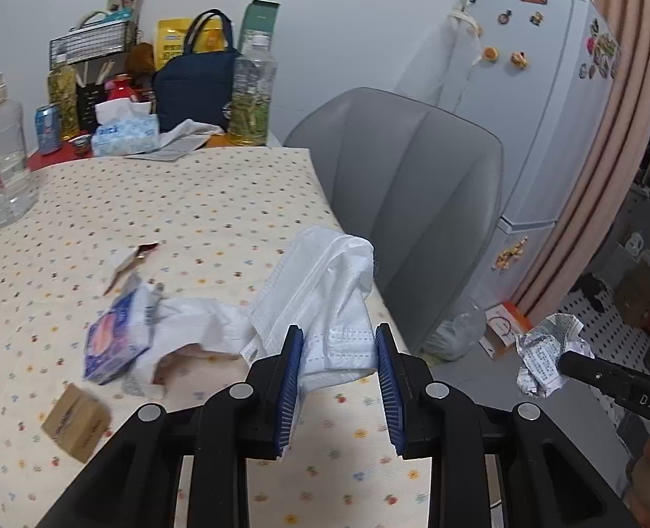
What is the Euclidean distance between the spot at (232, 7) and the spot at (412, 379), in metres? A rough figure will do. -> 1.04 metres
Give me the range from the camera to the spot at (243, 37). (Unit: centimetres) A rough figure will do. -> 69 centimetres
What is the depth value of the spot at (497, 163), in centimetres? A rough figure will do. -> 46 centimetres
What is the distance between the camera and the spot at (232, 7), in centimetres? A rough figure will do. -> 66 centimetres
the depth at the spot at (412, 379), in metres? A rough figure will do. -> 0.08 metres
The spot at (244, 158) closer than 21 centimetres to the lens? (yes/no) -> no
